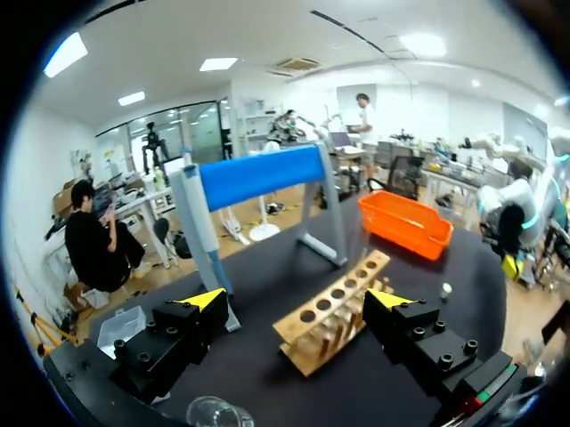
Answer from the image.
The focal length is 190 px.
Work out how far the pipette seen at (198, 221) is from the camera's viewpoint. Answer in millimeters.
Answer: It's roughly 227 mm from the lens.
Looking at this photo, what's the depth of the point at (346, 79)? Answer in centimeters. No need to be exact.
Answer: 385 cm from the camera.
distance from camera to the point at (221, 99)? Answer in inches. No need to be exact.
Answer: 166 in from the camera.
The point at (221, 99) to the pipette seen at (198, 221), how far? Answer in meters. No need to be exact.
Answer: Close to 5.64 m.
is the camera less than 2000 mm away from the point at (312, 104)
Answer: no
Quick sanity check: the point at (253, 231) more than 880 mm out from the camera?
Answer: yes
